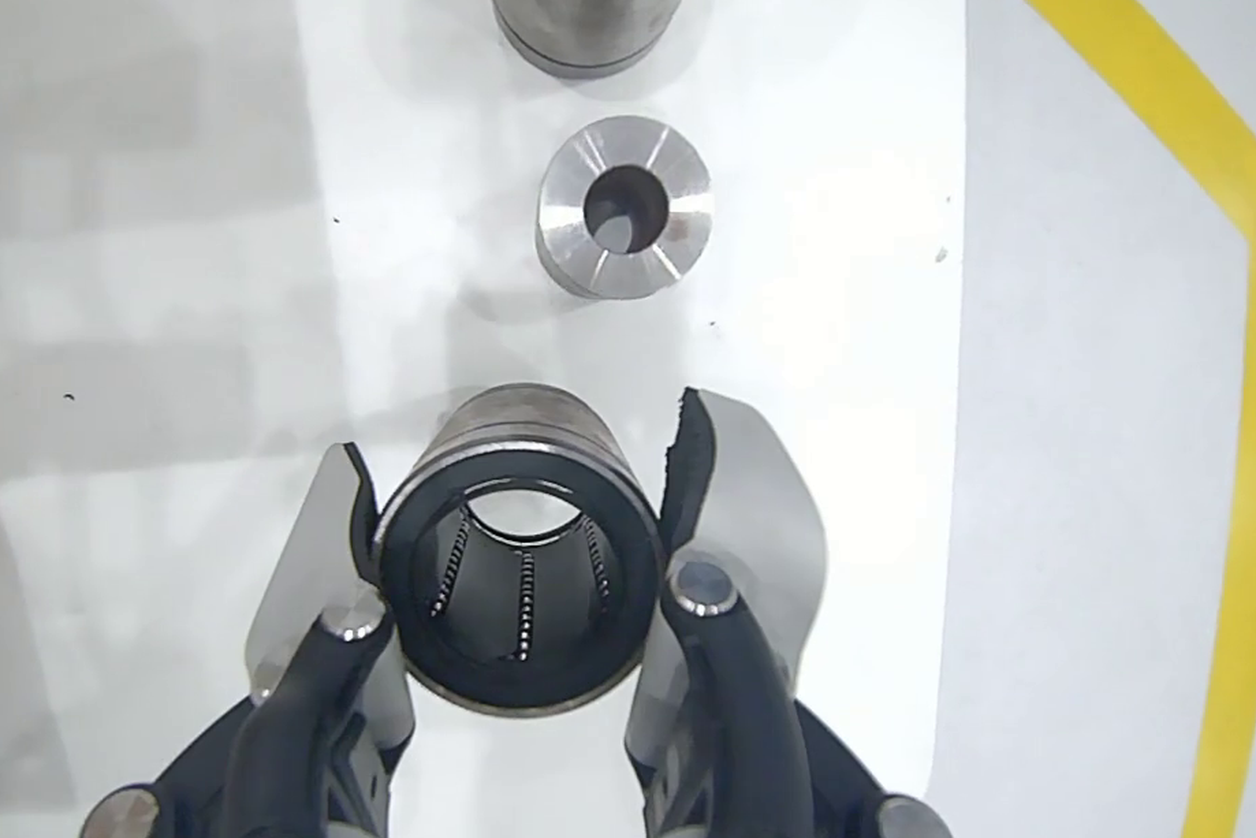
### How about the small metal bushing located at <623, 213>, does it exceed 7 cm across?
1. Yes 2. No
2. No

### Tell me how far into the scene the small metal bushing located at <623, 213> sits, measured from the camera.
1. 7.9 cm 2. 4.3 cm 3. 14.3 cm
3. 14.3 cm

